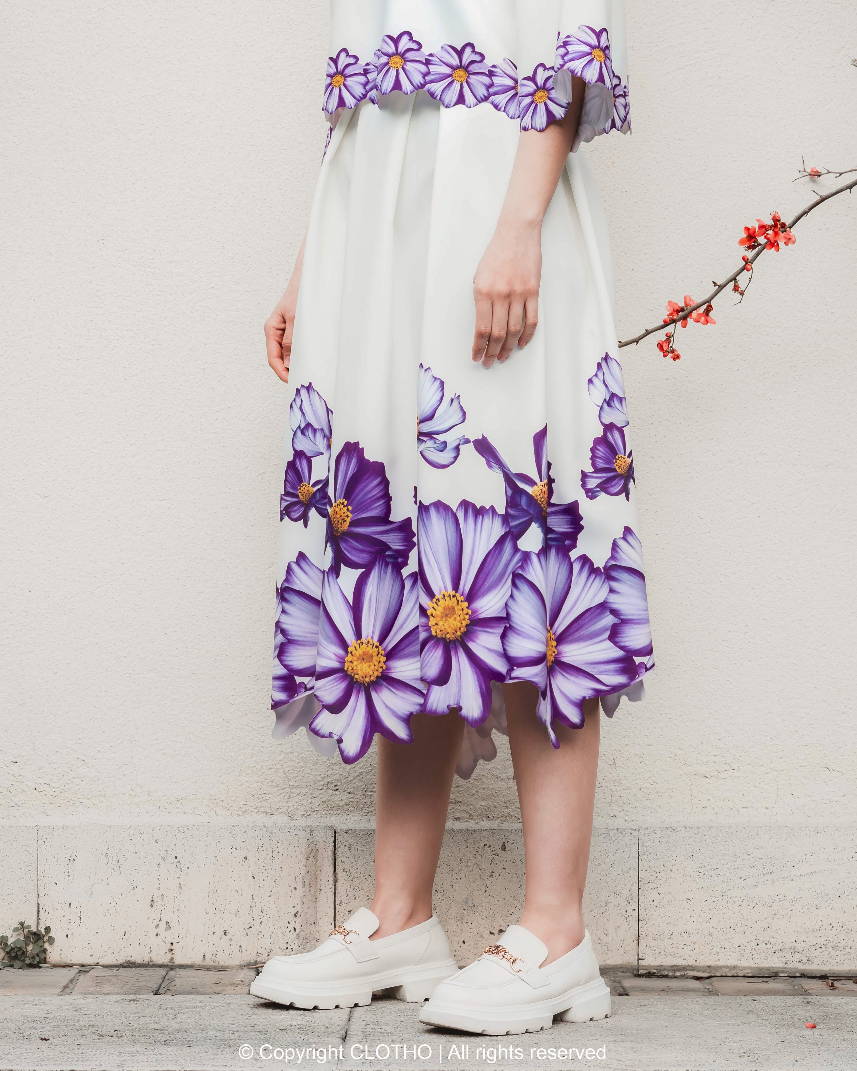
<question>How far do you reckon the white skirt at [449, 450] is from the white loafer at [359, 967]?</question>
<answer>0.63 metres</answer>
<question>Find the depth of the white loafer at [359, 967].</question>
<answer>1.88 metres</answer>
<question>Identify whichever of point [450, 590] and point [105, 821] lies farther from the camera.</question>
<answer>point [105, 821]</answer>
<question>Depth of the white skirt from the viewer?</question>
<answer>1.81 metres</answer>
